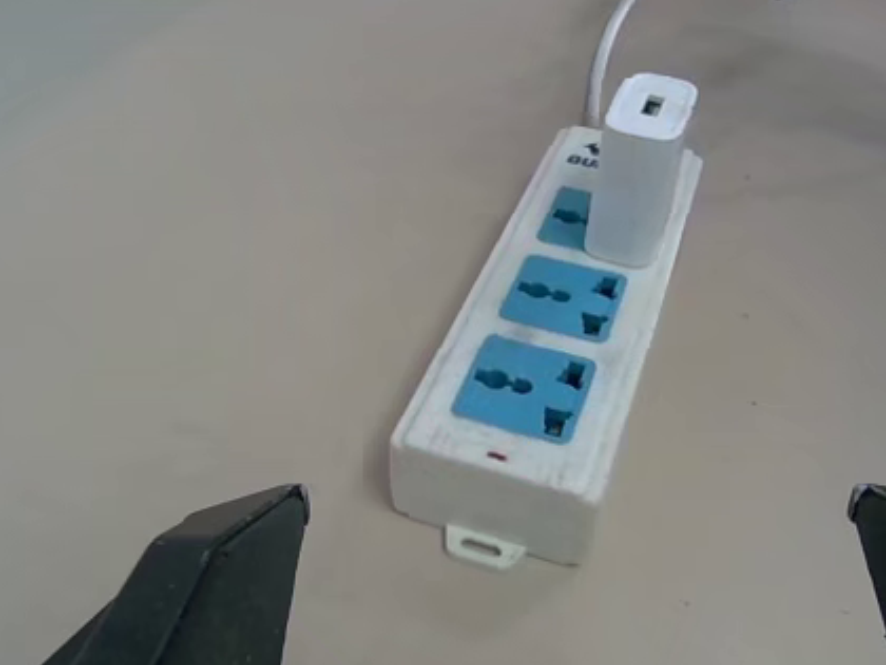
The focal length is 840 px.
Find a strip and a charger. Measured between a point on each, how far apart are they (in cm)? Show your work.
Strip: pixel (551, 355), depth ≈ 23.3 cm
Charger: pixel (636, 169), depth ≈ 23.9 cm
Offset across the image ≈ 6.0 cm
Depth offset = 23.9 - 23.3 = 0.6 cm
Total distance = √(offset across the image² + depth offset²) = √(6.0² + 0.6²) = 6.0 cm
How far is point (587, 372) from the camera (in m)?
0.230
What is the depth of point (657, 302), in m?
0.252
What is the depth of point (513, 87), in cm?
38.9
